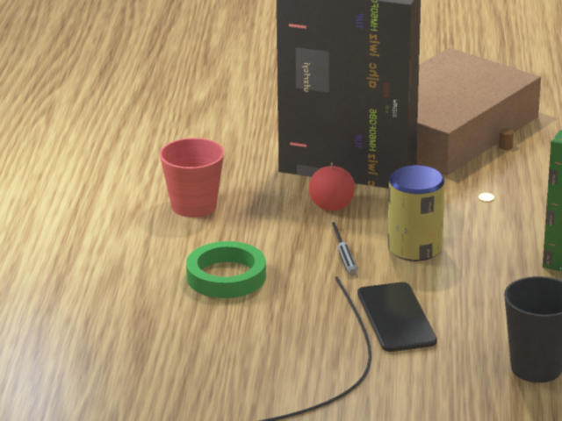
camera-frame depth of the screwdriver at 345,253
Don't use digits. Two hundred forty-six centimetres.
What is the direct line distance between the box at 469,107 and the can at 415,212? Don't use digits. Thirty-four centimetres.
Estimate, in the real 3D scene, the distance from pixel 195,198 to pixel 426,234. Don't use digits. Thirty-three centimetres.
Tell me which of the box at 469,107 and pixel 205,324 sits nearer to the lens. Pixel 205,324.
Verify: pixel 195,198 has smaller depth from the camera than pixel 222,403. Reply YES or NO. NO.
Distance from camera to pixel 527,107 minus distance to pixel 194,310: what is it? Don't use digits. Forty-two centimetres.
